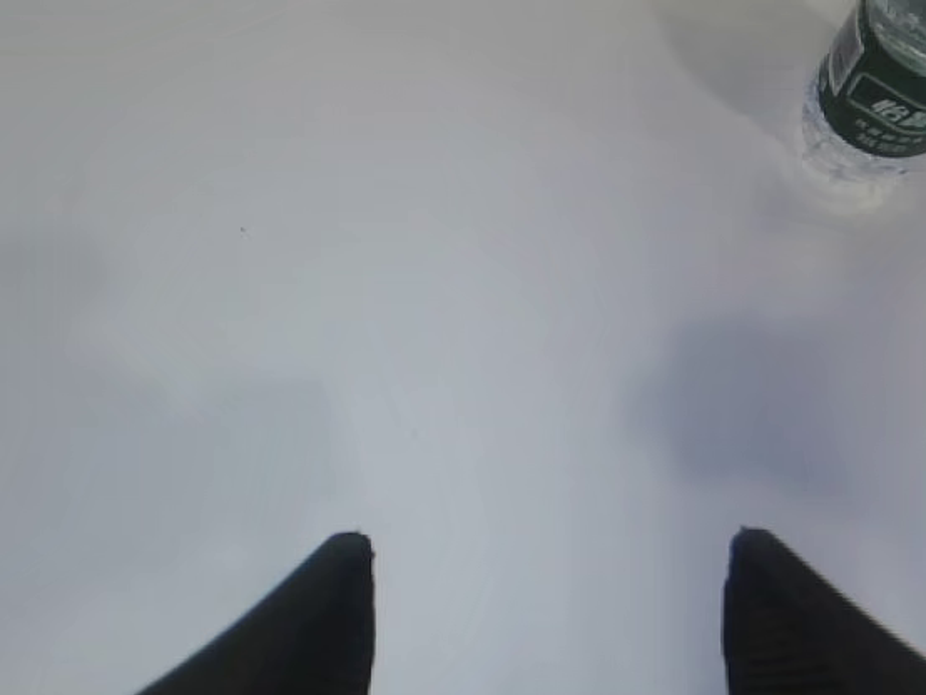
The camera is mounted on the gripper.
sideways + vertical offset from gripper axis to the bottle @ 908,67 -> 12.1 cm to the right; 6.9 cm up.
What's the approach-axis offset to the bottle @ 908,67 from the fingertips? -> 19.5 cm.
